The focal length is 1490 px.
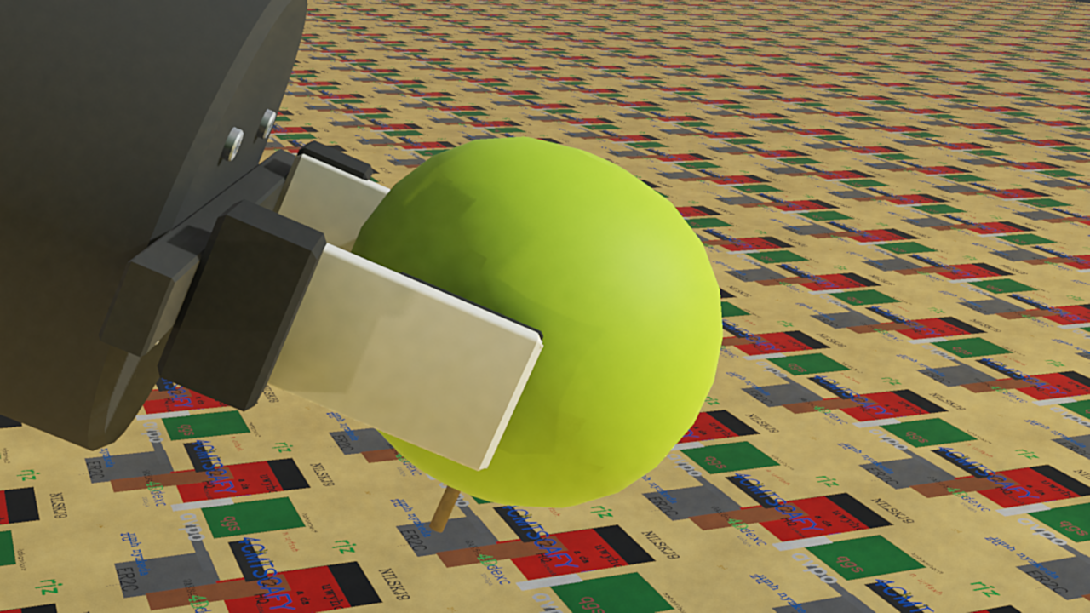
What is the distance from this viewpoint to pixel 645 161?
6.946 ft

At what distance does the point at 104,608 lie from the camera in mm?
794

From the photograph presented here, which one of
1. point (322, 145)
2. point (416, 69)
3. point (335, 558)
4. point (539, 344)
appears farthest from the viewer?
point (416, 69)

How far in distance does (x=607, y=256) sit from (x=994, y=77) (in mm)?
3208

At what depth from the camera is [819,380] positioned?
1.202 m

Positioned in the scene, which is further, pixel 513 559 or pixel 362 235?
pixel 513 559

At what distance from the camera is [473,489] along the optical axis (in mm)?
231

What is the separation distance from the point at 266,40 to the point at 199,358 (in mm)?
49

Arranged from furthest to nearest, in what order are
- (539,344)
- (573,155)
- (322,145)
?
(322,145), (573,155), (539,344)

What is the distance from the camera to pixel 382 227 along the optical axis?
0.228 metres

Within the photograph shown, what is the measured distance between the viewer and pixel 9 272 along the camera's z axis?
0.199 m

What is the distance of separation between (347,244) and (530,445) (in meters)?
0.072

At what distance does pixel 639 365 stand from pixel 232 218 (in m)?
0.064

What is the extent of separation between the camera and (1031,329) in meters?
1.367

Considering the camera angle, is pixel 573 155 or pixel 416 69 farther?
pixel 416 69

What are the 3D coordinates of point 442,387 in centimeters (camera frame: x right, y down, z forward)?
(-1.4, 1.1, 20.7)

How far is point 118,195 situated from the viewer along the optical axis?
0.646ft

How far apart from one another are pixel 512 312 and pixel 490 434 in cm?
1.8

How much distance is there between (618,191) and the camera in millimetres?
226

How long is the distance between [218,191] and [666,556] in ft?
2.227

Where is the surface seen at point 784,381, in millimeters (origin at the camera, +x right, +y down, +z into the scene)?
(192, 61, 1197)

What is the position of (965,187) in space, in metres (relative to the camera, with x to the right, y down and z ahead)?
(0.567, -0.160, 2.011)
